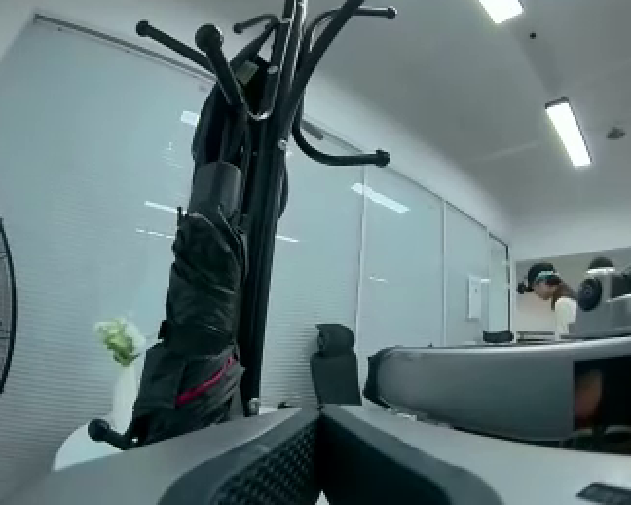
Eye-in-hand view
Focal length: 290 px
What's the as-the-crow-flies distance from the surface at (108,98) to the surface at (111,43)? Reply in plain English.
Close to 34.1 centimeters.
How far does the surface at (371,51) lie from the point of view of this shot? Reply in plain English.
Approximately 229.0 centimeters.
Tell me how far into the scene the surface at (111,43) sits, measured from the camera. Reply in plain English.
It's 115.4 centimeters away.
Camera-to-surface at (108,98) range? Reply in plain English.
115.0 centimeters from the camera.
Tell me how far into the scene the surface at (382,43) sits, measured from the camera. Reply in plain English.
Roughly 221.2 centimeters.
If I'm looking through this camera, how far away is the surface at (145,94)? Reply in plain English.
Around 125.9 centimeters.
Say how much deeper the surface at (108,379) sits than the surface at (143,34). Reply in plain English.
My estimate is 72.3 centimeters.
